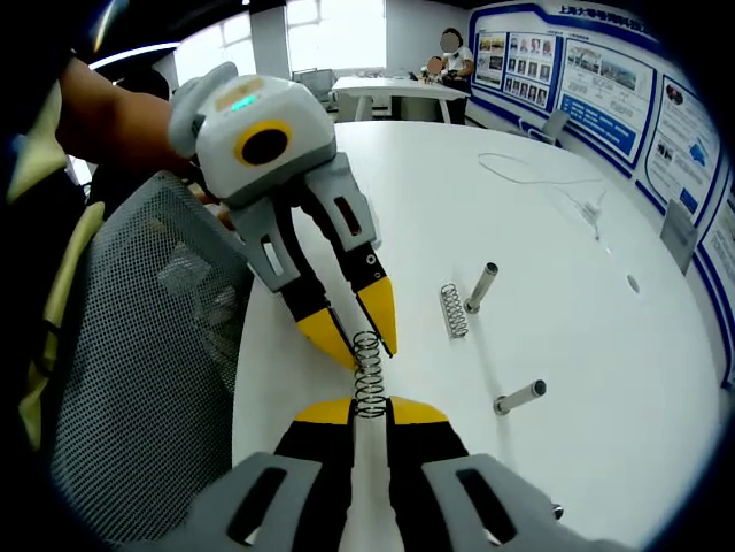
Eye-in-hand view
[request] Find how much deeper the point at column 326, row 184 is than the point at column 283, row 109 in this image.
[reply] Something like 5.8 cm.
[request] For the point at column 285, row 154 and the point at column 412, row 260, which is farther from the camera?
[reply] The more distant is the point at column 412, row 260.
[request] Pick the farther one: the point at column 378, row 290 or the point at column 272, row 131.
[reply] The farther one is the point at column 378, row 290.
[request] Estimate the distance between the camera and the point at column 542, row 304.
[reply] It's 22.5 cm away.
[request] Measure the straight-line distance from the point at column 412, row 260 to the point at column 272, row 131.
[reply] ~20.4 cm
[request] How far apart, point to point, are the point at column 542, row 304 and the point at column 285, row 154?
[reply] Close to 28.1 cm.
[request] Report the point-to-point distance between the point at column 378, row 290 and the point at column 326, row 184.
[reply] ~7.1 cm
